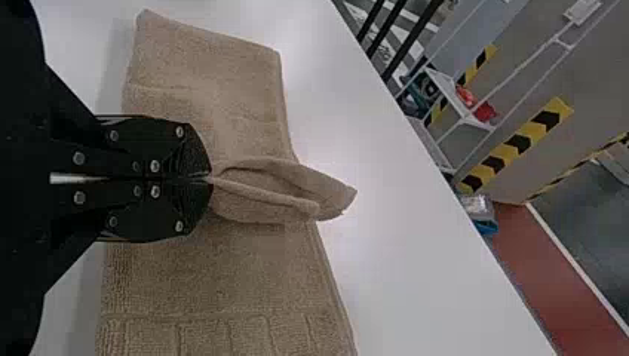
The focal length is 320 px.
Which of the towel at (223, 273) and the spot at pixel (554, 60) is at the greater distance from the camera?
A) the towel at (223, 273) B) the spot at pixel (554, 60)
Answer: B
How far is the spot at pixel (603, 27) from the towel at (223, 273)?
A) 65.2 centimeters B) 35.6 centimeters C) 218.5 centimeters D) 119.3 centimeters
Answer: C
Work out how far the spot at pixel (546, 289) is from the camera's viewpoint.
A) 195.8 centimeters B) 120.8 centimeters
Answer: A
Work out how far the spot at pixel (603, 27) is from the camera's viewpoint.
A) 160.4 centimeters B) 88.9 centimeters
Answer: A
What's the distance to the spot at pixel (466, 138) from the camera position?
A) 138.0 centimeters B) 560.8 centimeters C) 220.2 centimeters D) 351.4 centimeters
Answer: C
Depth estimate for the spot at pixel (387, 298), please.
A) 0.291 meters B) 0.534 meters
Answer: A
